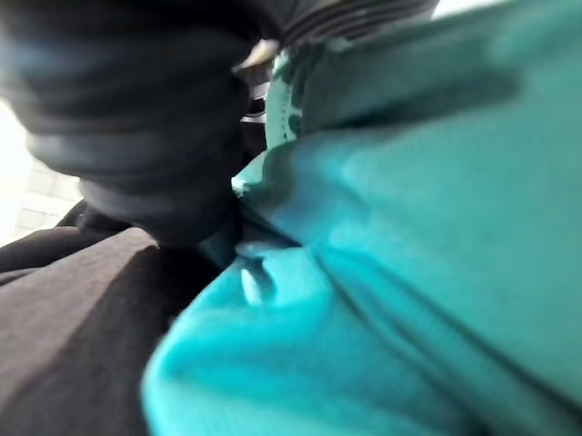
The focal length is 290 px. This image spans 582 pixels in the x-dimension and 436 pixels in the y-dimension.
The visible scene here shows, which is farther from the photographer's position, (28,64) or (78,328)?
(78,328)

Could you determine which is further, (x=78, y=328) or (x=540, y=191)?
(x=78, y=328)

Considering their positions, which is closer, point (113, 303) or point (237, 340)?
point (237, 340)

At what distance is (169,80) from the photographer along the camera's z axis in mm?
61

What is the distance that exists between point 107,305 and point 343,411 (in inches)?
3.05

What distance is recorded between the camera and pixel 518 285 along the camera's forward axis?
0.213 feet

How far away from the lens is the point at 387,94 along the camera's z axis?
0.08 metres

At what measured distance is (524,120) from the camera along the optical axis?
6.2 centimetres

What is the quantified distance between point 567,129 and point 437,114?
25 millimetres

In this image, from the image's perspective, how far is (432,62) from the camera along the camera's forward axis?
71mm

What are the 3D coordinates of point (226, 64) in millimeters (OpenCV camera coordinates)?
(-12, -40, 70)

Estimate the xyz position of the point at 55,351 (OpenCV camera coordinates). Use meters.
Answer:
(-0.061, 0.033, 0.080)

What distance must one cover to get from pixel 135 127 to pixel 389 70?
66 mm

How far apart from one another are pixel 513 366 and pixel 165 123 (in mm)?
98

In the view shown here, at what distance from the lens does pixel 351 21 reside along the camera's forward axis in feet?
0.26

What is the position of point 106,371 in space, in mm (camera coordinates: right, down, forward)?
(-45, 37, 76)

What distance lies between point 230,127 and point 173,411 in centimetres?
7.2

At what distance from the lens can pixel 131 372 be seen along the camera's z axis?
0.08 m

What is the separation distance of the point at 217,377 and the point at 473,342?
0.06 m

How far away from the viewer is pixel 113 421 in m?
0.07

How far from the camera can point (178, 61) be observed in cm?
6.1
